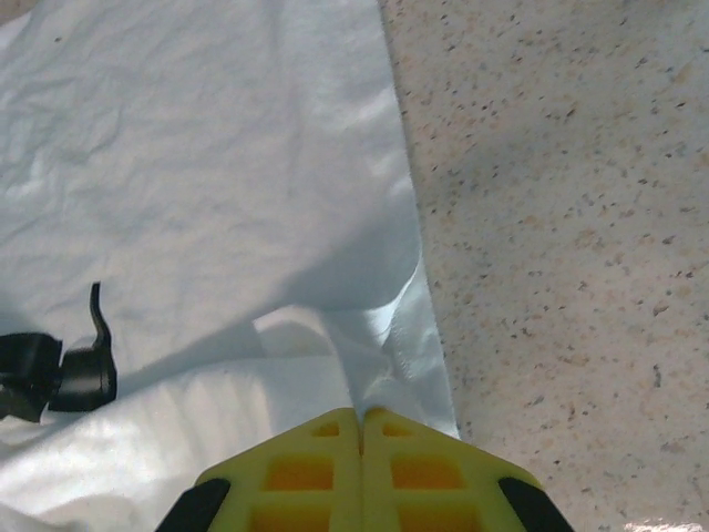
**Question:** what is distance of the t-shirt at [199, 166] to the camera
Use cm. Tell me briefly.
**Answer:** About 24.2 centimeters.

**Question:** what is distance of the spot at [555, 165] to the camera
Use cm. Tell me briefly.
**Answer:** About 17.3 centimeters.

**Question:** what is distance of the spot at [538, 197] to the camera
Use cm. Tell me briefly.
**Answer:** About 17.5 centimeters.

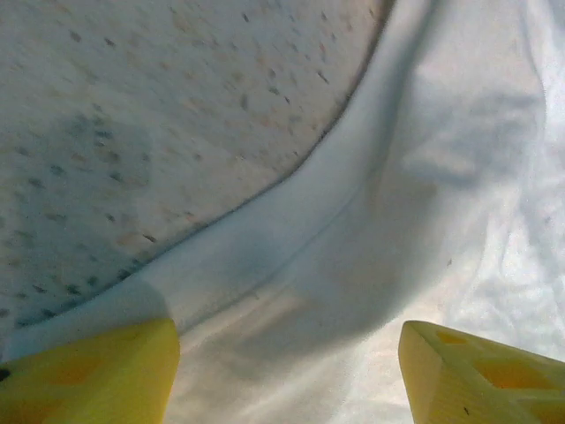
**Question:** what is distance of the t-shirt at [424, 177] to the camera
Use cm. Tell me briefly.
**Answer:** About 13.3 centimeters.

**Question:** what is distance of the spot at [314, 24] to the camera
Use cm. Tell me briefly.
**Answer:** About 10.6 centimeters.

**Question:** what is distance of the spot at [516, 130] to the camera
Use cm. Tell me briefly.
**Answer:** About 16.0 centimeters.

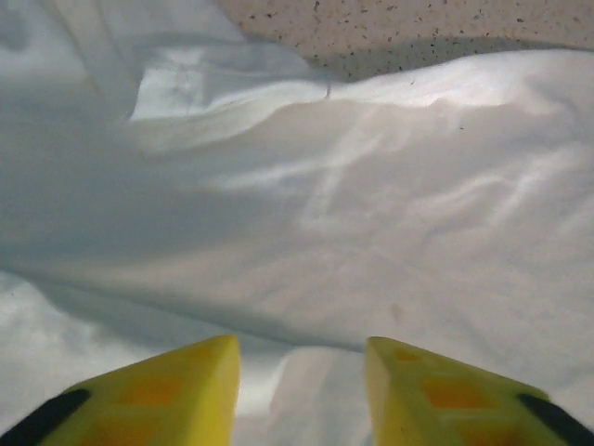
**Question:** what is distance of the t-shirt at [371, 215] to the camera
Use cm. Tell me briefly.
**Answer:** About 18.2 centimeters.

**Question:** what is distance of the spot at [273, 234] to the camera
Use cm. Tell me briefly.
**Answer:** About 17.3 centimeters.

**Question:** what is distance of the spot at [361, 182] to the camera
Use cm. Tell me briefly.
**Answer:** About 18.3 centimeters.

